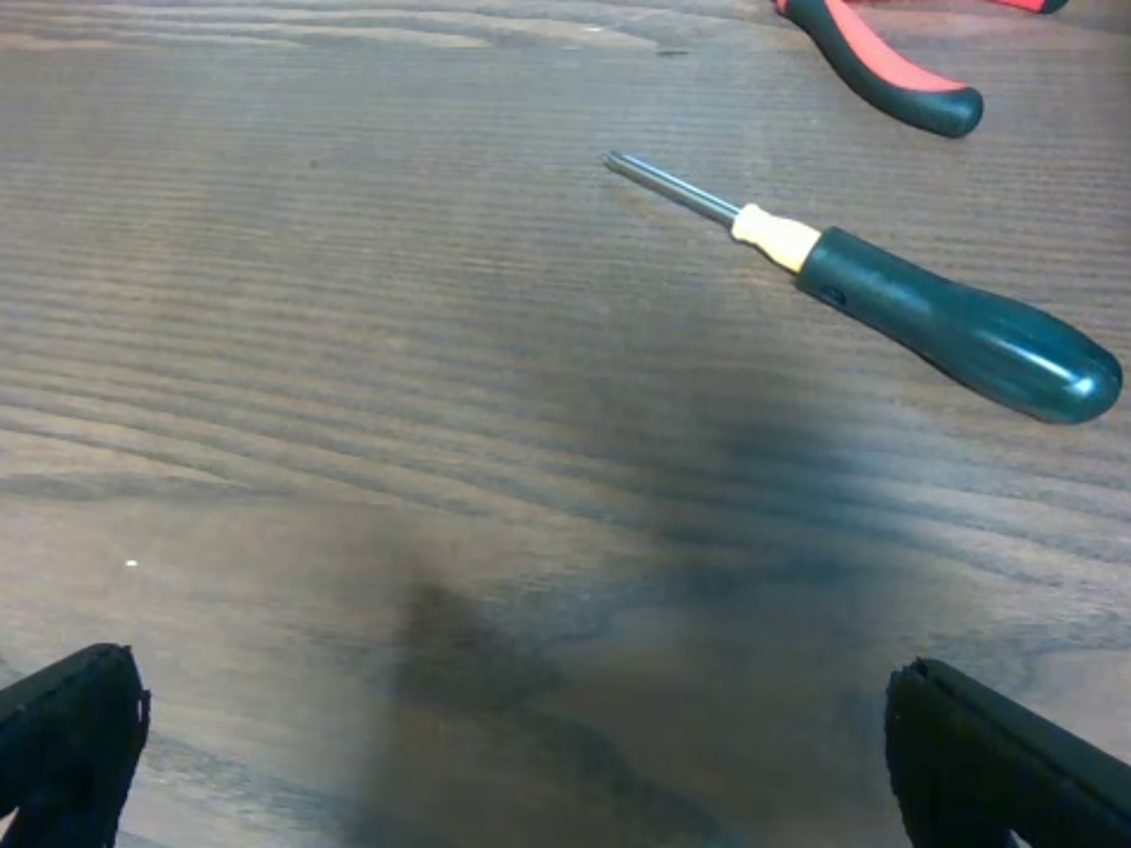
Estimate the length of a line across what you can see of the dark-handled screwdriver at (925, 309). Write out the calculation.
Physical size ≈ 15.0 cm
Edges: (613, 154), (1110, 402)
Apparent size = √((1110 - 613)² + (402 - 154)²) = 555 px
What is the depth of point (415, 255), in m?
0.237
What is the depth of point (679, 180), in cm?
23.6
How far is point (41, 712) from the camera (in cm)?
7.6
